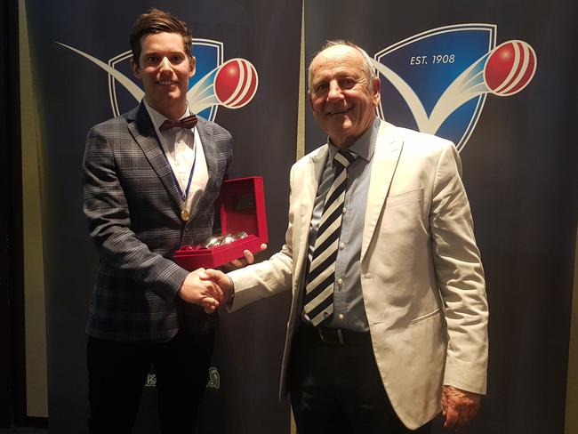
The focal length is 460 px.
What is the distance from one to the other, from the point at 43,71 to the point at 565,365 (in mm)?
3443

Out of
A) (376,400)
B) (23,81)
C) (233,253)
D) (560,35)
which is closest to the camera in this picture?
(376,400)

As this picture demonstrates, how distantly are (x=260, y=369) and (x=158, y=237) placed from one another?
1.23m

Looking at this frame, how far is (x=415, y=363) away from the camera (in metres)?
1.63

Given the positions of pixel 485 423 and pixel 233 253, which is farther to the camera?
pixel 485 423

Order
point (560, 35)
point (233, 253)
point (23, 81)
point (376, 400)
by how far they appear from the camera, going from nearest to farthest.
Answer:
point (376, 400), point (233, 253), point (560, 35), point (23, 81)

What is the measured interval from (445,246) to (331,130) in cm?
61

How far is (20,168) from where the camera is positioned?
10.7 feet

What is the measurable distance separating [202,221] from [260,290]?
0.41 metres

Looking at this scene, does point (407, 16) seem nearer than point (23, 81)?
Yes

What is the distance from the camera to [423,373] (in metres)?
1.65

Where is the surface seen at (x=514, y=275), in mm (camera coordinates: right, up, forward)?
(1261, -326, 2561)

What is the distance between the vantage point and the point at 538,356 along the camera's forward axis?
8.45 ft

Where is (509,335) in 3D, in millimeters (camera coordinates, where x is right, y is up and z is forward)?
(1253, -673, 2596)

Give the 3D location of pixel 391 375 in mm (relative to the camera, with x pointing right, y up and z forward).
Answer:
(363, -560, 1616)

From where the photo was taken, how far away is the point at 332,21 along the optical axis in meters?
2.57

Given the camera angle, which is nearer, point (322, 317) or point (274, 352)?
point (322, 317)

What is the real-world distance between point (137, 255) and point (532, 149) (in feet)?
6.89

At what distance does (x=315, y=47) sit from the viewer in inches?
102

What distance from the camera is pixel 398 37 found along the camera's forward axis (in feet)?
8.32

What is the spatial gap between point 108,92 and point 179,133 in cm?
91

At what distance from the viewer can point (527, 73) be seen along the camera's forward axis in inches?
96.3

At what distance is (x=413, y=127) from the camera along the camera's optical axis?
2.58 meters
